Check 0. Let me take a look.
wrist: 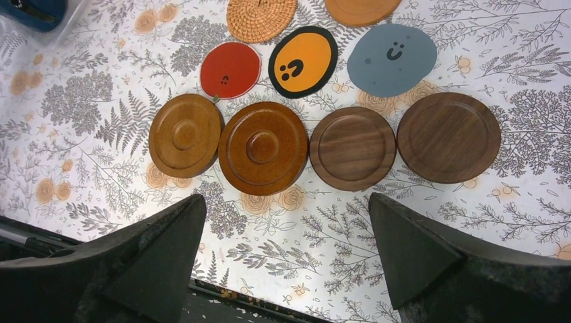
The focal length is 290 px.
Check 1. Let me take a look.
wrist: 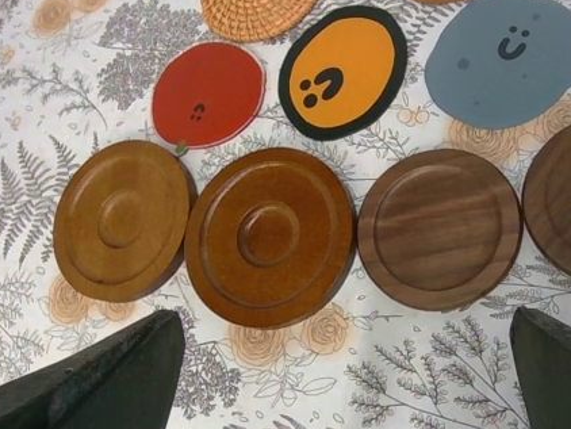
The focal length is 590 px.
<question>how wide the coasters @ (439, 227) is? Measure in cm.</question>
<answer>8.8 centimeters.</answer>
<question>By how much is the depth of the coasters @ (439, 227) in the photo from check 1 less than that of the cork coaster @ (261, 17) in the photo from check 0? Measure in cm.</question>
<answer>5.3 centimeters.</answer>
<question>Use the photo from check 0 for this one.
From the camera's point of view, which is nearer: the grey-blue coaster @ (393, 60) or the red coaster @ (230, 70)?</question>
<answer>The grey-blue coaster.</answer>
